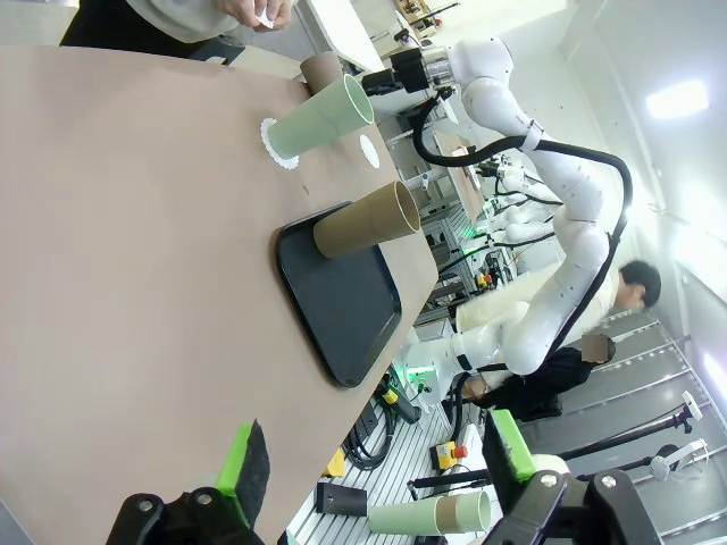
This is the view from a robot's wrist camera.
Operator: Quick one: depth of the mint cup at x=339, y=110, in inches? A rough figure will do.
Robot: Approx. 23 inches
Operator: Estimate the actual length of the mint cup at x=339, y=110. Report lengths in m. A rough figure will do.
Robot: Approx. 0.18 metres
